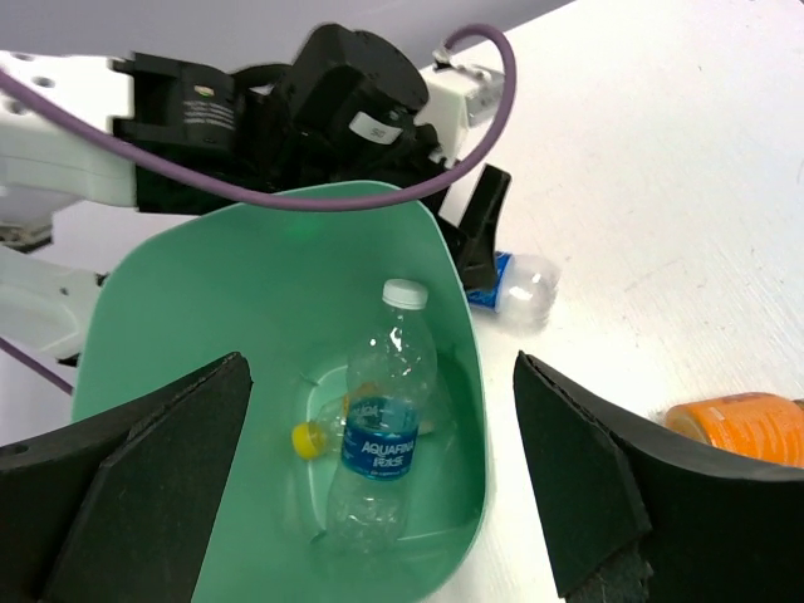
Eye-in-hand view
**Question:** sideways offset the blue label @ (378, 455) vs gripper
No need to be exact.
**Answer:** left: 1 centimetre

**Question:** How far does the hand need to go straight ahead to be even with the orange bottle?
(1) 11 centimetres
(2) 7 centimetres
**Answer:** (2) 7 centimetres

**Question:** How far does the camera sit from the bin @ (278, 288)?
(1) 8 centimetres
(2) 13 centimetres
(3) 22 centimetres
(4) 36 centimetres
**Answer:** (4) 36 centimetres

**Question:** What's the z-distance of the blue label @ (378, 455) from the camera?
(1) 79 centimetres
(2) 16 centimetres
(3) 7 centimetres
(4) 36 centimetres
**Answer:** (4) 36 centimetres

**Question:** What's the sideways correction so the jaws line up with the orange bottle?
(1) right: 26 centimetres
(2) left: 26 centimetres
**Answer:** (1) right: 26 centimetres

